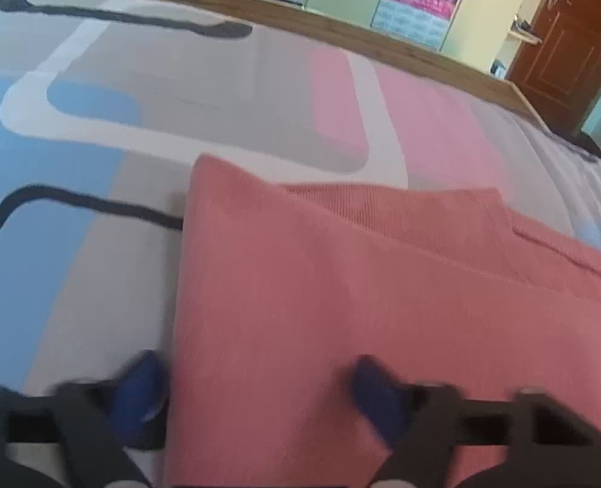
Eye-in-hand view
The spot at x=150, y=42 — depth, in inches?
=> 12.0 inches
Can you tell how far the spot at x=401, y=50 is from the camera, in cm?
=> 166.4 centimeters
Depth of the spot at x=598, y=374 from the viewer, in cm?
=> 17.8 centimeters
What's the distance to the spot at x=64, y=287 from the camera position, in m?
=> 0.154 meters
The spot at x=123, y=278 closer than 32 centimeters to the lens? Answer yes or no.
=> Yes
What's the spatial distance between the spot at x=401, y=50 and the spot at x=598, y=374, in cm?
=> 172.5 centimeters
